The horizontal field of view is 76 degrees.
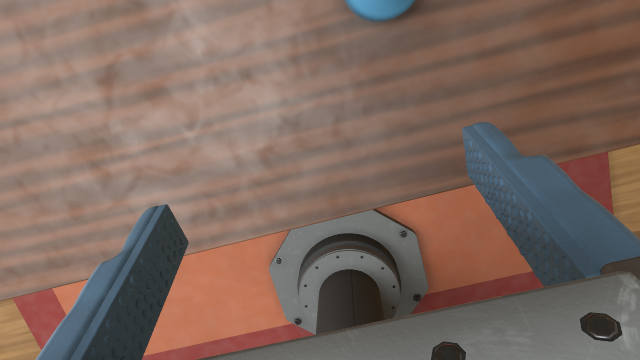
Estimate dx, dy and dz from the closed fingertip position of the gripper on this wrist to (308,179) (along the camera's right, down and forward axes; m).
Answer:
(-0.008, -0.004, 0.205)

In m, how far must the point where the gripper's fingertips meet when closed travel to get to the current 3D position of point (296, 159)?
0.202

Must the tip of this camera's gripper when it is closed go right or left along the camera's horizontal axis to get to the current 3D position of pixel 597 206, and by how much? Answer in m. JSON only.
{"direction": "right", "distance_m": 0.064}

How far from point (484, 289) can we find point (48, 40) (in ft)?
4.097

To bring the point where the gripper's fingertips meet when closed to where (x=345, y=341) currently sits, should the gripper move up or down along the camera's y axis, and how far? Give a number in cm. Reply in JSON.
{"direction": "down", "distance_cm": 2.2}

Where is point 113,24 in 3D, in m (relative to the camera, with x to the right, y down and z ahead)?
(-0.165, -0.124, 0.329)

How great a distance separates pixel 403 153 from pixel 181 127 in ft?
0.625

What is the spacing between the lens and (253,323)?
1.316 metres

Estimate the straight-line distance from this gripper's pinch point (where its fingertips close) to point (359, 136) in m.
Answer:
0.200

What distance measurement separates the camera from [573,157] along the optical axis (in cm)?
34.4

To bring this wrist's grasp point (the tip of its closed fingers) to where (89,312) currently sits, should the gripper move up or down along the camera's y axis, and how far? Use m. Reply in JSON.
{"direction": "down", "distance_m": 0.032}

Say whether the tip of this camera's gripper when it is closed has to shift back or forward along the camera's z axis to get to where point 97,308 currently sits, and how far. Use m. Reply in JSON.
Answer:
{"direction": "back", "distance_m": 0.043}

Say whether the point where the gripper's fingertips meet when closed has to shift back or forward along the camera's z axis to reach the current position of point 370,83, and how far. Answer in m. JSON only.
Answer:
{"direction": "forward", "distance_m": 0.179}

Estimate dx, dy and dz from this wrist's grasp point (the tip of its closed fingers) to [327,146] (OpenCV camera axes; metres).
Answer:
(0.008, -0.032, 0.196)

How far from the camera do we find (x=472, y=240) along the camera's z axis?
120.2 centimetres

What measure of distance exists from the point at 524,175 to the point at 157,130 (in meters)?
0.314

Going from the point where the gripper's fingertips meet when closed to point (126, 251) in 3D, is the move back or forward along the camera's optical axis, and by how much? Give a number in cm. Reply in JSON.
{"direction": "back", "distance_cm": 2.2}

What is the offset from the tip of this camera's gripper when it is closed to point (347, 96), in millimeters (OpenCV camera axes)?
(24, -72, 183)

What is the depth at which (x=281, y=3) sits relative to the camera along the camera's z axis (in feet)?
1.047

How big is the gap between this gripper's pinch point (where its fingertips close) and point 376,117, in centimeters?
20.1
